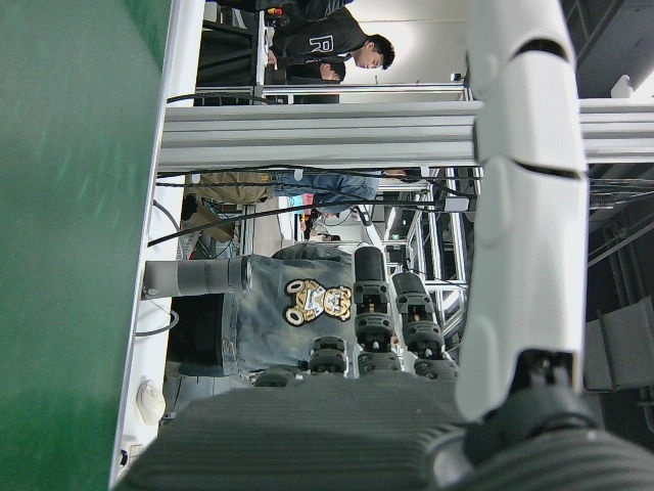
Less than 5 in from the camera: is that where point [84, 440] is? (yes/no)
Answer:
no
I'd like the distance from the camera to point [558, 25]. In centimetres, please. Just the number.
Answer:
8.0
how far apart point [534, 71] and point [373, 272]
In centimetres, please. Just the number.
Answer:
17.0
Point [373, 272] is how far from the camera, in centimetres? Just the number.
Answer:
24.2
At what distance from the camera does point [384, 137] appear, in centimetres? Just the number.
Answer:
47.4
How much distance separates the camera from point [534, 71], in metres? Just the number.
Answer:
0.077
